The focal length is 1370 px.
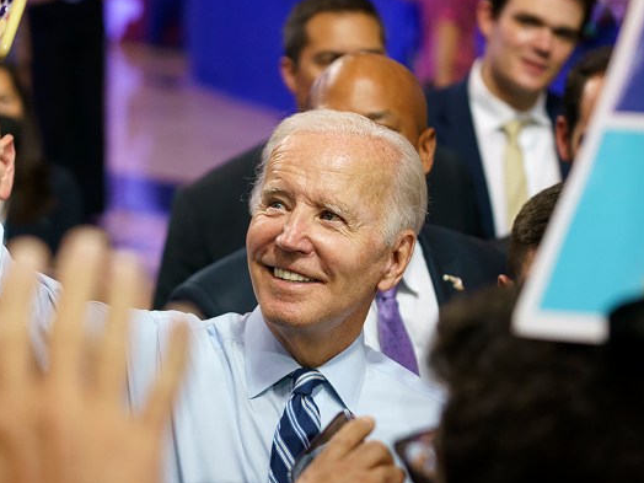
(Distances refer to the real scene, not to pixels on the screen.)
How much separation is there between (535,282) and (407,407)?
4.67 feet

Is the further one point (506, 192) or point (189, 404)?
point (506, 192)

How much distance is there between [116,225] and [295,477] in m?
6.31

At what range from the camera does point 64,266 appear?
40.8 inches

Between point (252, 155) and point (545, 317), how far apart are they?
9.26 ft

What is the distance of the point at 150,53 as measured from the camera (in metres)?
15.8

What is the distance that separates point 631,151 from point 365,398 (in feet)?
4.65

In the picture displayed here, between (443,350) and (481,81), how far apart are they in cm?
342

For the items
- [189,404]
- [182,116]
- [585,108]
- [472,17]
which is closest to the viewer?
[189,404]

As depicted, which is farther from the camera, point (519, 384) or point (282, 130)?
point (282, 130)

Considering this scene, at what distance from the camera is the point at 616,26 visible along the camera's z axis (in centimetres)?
697

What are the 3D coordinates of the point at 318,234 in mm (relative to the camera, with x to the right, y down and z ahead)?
(-6, -14, 2657)

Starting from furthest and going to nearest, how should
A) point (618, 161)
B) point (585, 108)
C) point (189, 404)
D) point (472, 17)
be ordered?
point (472, 17) > point (585, 108) > point (189, 404) > point (618, 161)

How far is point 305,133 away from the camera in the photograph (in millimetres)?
2750

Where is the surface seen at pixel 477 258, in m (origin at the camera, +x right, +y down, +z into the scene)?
(0.39, 0.04, 3.44)

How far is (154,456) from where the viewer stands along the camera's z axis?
40.4 inches

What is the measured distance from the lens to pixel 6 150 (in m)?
3.15

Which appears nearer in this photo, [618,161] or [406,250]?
[618,161]

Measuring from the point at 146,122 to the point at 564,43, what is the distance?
24.3ft

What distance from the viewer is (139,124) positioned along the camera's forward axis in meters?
11.7

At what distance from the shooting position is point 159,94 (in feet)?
43.6

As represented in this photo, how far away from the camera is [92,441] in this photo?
39.0 inches

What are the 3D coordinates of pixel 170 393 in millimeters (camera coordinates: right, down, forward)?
(-116, 117, 1042)
